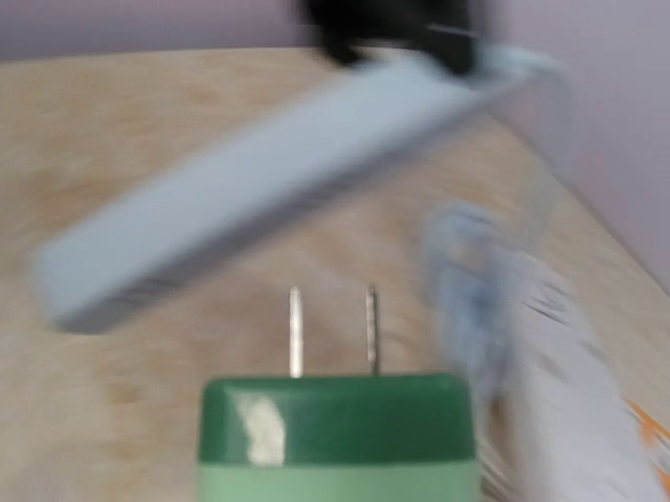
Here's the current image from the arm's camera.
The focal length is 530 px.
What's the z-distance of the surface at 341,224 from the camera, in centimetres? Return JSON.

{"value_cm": 46.4}

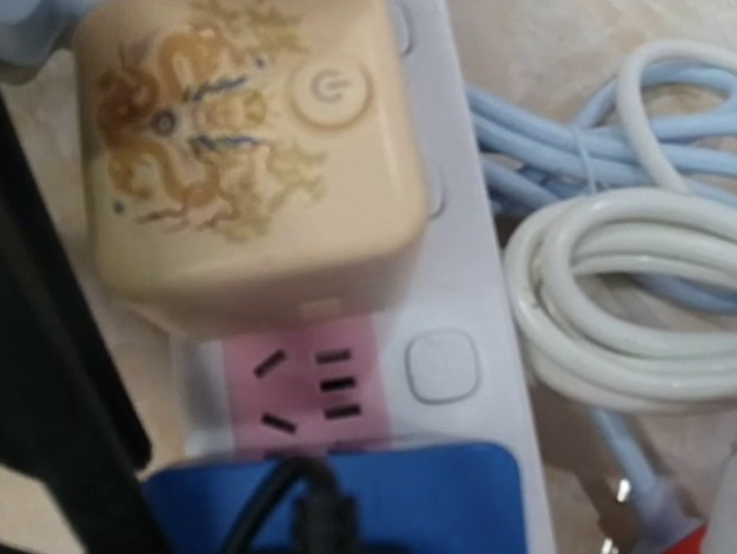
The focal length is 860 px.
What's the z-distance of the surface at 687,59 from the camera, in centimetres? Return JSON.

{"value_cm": 27.5}

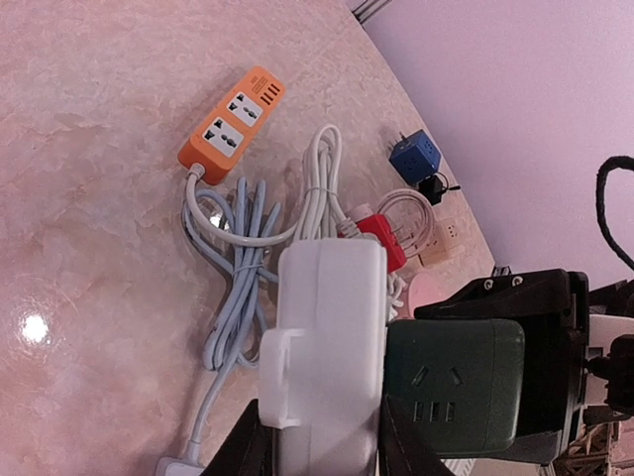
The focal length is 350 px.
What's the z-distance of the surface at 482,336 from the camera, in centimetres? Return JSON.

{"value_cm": 12.3}

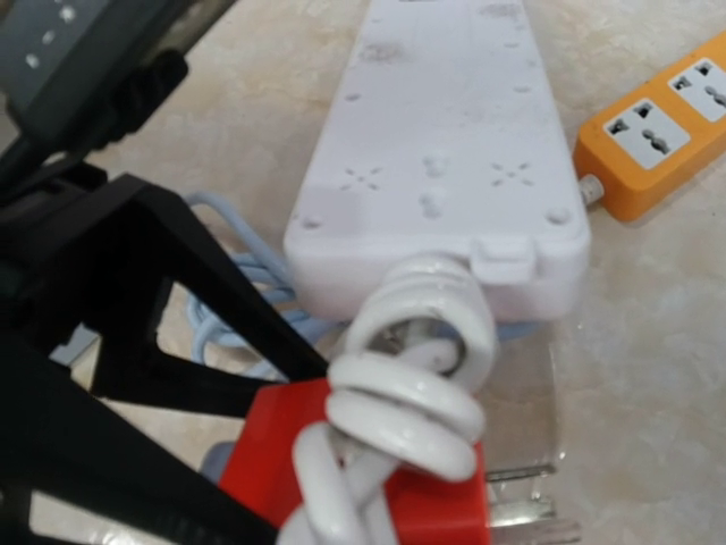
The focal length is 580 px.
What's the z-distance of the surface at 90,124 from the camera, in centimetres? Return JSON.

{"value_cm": 9.2}

